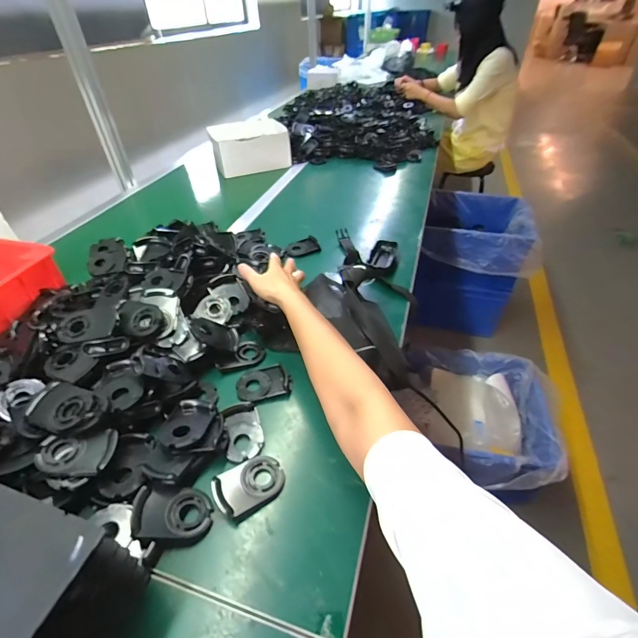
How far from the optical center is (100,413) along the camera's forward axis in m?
0.441

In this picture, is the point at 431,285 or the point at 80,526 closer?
the point at 80,526

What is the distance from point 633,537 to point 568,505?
582mm

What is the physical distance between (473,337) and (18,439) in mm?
1823

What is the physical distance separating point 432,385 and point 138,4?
2.631 m

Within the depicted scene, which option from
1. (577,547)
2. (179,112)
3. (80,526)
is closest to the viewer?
(80,526)

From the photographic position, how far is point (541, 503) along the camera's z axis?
106.7cm

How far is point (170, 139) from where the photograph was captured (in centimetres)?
213.9

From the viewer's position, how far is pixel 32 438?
1.415ft

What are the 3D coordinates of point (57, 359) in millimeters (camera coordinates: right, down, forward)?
(-369, 57, 500)

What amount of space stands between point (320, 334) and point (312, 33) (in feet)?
8.153

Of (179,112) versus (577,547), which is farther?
(179,112)

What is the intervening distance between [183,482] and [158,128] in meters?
2.248

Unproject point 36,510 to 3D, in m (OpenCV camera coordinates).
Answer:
(-0.233, 0.158, 0.292)

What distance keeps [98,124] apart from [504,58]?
1674mm

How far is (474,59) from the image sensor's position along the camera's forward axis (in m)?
1.741

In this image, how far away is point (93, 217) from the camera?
957 millimetres

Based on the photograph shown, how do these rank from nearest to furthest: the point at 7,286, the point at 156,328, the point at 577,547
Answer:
the point at 156,328, the point at 7,286, the point at 577,547

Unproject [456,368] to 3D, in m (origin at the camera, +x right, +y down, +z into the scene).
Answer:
(0.525, 0.190, 1.351)

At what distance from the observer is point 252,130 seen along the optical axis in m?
1.172

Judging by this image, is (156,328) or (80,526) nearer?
(80,526)

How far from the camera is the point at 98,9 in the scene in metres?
1.975

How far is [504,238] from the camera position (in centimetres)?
141.6
